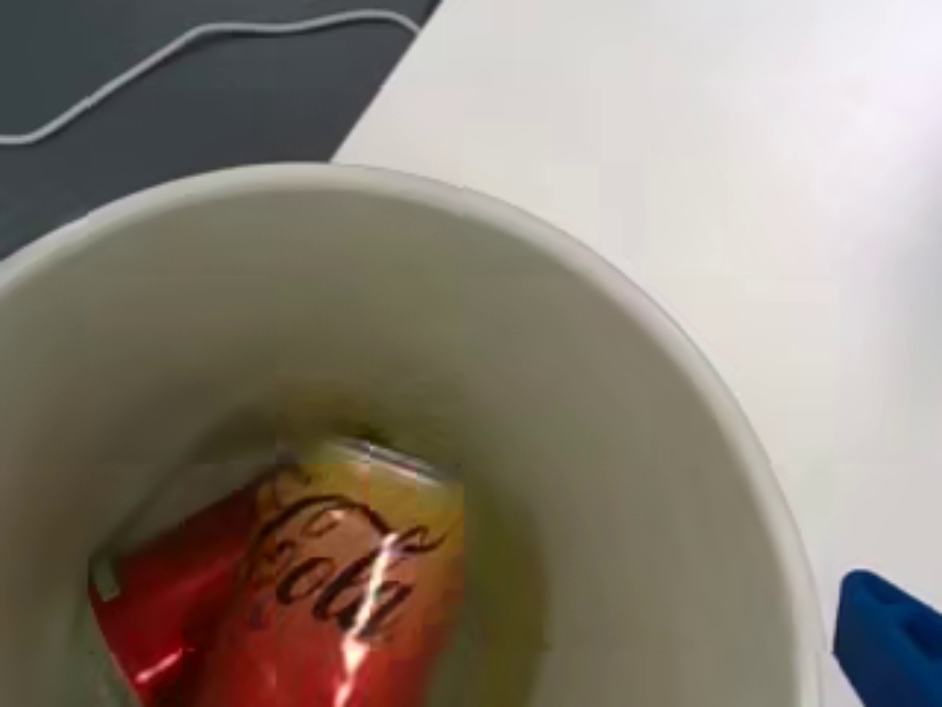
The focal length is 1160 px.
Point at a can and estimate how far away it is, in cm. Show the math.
Pixel: (350, 585)
Endpoints: (224, 630), (423, 691)
Size in the image = √((423 - 224)² + (691 - 630)²) = 208 px
True size ≈ 6.6 cm
Distance = focal length · true size / size in the image = 1160 · 6.6 / 208 = 36.8 cm
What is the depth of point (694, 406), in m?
0.257
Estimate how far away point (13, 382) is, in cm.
26.9
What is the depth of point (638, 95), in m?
0.544
